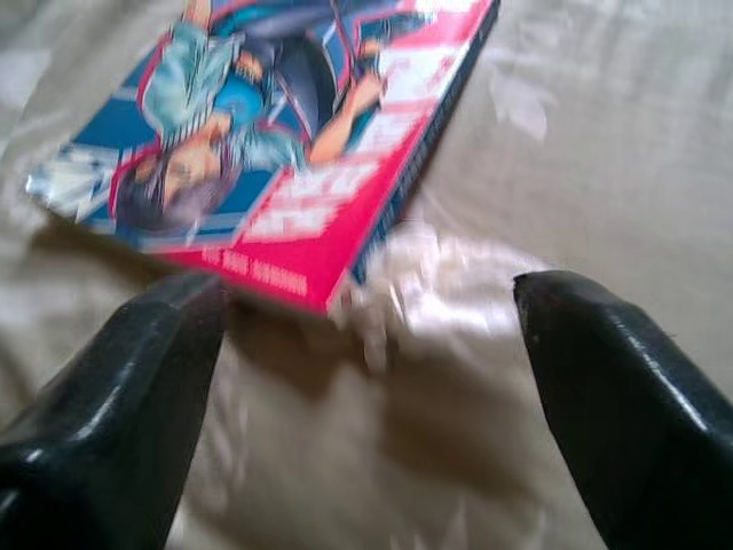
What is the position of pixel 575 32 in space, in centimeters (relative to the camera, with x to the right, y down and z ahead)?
(11.0, -12.5, 23.8)

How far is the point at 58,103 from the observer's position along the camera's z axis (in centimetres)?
23.1

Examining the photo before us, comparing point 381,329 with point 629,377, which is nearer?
point 629,377

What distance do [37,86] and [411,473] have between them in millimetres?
259

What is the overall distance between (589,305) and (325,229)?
0.391 ft

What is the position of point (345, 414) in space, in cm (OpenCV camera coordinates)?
(-0.7, 5.0, 16.2)

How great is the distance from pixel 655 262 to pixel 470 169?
0.275 ft

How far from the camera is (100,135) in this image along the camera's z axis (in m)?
0.205

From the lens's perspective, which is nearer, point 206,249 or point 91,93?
point 206,249

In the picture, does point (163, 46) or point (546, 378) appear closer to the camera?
point (546, 378)

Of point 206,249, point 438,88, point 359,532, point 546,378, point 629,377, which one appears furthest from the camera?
point 438,88

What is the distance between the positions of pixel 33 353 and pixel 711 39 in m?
0.345

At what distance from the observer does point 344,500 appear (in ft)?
0.509

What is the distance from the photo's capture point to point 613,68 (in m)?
0.228

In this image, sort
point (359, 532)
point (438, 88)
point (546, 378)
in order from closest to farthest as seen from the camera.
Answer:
point (546, 378) → point (359, 532) → point (438, 88)

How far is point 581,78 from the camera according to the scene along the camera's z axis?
22.5cm

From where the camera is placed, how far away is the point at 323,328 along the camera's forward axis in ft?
0.554

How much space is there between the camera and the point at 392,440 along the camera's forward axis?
158 millimetres

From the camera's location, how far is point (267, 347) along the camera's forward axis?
173mm

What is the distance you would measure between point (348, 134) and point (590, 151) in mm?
109

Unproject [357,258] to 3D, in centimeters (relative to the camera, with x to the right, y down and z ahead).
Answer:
(-0.2, -0.5, 16.7)

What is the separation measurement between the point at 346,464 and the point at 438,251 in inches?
3.13

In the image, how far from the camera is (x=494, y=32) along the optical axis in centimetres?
23.8
